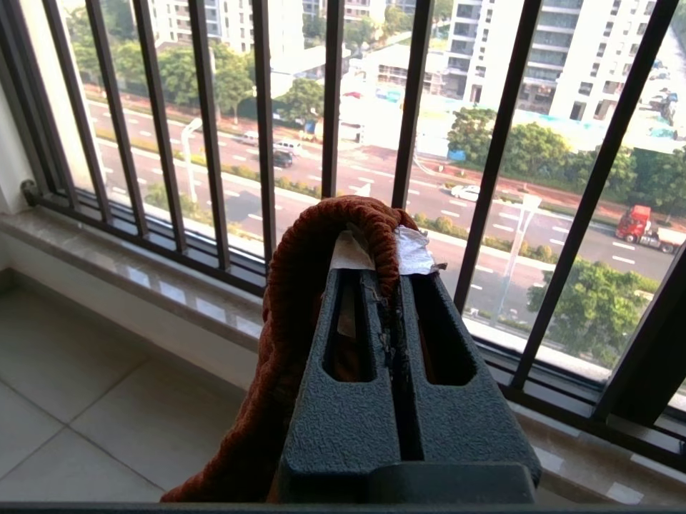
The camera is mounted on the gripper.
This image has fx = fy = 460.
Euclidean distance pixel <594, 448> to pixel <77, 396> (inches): 43.8
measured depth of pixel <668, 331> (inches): 23.5
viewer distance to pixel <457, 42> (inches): 22.6
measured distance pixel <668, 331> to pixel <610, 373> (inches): 4.6
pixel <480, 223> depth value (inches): 26.4
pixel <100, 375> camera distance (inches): 45.6
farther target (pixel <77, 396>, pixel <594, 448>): pixel <77, 396>
